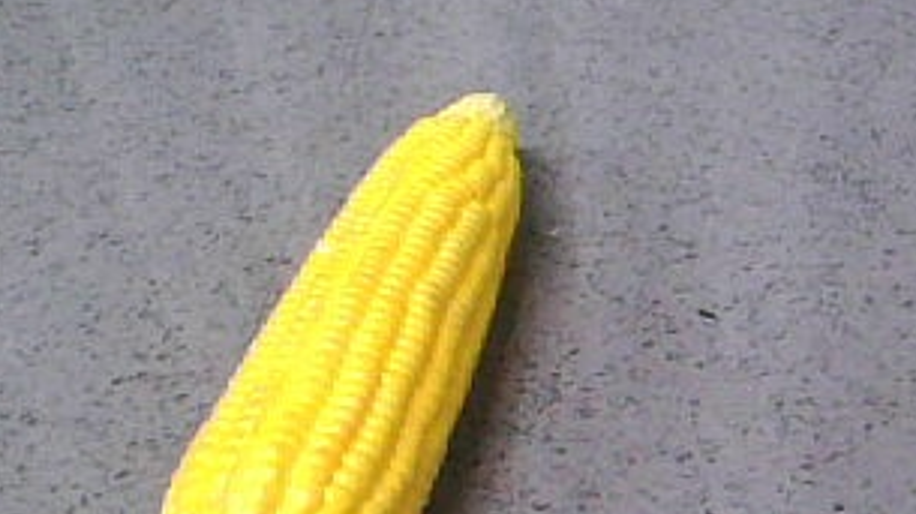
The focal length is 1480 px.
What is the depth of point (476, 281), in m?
0.36
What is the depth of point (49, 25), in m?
0.54
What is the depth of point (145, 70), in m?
0.51
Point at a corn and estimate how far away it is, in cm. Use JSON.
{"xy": [313, 455], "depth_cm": 30.3}
